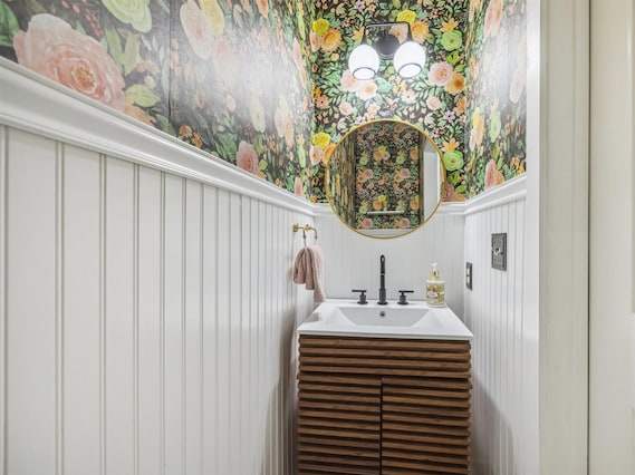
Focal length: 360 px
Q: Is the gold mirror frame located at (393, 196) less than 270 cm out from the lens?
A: Yep.
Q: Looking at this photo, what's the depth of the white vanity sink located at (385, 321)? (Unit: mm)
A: 1546 mm.
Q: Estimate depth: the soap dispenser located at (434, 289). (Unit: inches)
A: 61.6 in.
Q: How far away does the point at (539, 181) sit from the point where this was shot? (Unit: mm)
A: 875 mm.
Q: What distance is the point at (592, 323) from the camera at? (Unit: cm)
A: 85.6 cm.
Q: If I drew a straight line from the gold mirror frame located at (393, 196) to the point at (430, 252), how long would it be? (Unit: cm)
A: 31.1 cm.
